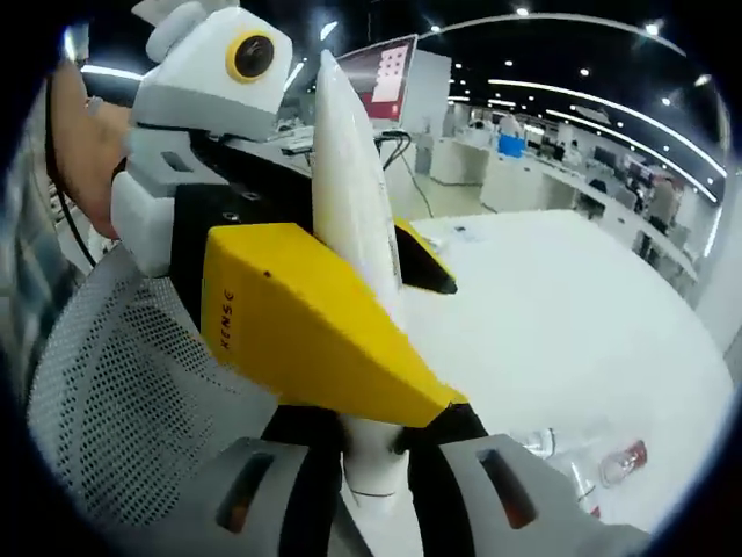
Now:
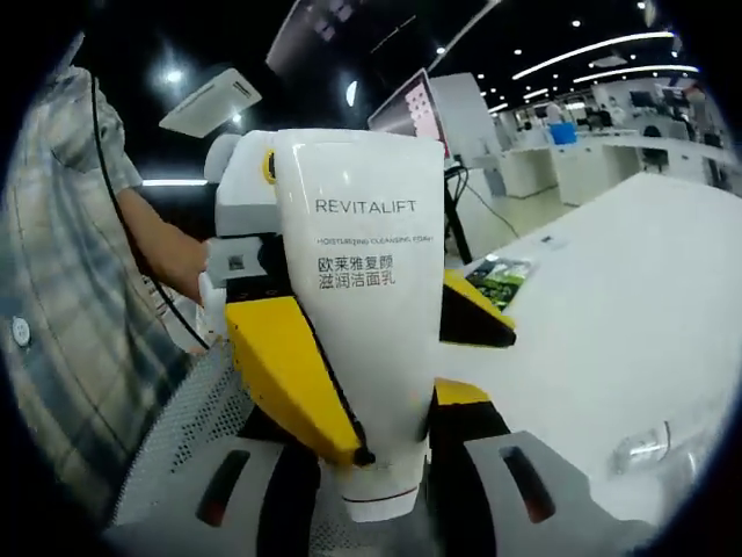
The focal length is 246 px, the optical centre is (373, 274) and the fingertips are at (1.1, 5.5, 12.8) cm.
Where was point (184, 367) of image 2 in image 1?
[70, 286]
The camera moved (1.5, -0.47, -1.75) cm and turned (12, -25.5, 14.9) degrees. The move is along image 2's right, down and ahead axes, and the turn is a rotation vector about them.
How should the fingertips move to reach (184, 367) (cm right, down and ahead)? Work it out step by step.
Match in image 1: (70, 286)
Lens distortion: too large to triangulate
Estimated depth: about 13.5 cm
Right of the camera: about -14.2 cm
Down from the camera: about 7.0 cm
Offset = (right, down, depth) - fingertips = (-14.2, 7.0, 13.5) - (1.1, 5.5, 12.8) = (-15.3, 1.5, 0.7) cm
Would the fingertips close on that exact spot? no
